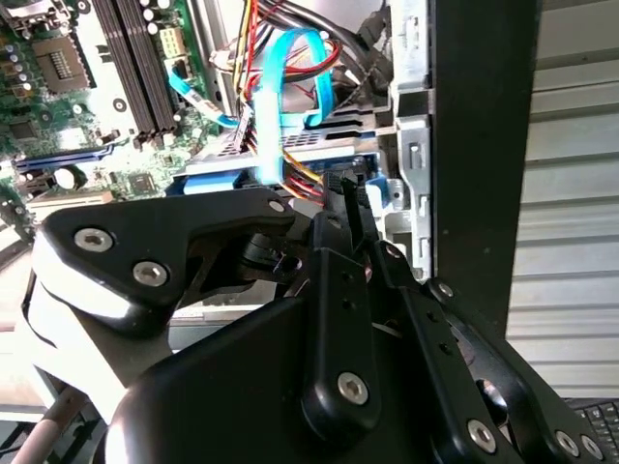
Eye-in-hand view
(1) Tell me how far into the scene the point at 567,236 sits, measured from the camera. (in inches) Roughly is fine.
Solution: 14 inches
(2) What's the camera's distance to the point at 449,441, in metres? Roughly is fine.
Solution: 0.07 metres
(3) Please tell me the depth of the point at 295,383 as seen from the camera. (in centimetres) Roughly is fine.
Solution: 7 centimetres
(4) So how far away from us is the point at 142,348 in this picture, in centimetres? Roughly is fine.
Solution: 7 centimetres
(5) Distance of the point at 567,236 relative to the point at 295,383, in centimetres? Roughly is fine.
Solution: 37 centimetres
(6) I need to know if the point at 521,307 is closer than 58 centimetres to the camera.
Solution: Yes
